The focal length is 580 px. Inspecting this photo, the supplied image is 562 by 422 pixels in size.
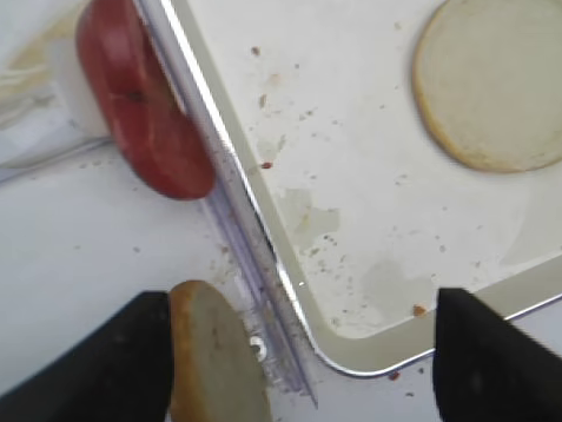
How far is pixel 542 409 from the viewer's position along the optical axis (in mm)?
73

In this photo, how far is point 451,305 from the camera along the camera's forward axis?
10.6 centimetres

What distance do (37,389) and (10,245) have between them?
212 millimetres

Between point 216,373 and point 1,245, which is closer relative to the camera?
point 216,373

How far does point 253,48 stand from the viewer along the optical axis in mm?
271

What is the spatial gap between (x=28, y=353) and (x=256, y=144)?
14.5 cm

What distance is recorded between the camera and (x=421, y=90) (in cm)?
27.6

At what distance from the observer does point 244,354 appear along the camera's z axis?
0.254 meters

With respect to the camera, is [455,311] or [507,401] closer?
[507,401]

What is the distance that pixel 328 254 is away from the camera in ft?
0.929

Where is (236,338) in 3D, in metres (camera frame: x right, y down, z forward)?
(-0.019, 0.055, 0.249)

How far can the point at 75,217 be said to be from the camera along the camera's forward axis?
27.4cm

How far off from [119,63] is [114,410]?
146 millimetres

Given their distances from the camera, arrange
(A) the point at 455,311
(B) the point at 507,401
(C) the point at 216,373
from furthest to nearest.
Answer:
(C) the point at 216,373
(A) the point at 455,311
(B) the point at 507,401

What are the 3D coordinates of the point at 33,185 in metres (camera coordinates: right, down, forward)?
(-0.113, -0.012, 0.271)

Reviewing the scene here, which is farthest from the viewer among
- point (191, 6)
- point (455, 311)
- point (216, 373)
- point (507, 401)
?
point (191, 6)

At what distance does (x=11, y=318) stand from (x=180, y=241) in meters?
0.085

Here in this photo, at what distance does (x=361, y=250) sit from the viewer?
0.933 ft

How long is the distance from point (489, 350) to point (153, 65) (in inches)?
6.75

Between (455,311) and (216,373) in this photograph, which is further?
(216,373)

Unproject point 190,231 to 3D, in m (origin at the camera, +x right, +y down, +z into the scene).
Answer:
(-0.043, 0.010, 0.278)

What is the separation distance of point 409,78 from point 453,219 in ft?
0.240

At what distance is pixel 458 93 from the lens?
278 mm
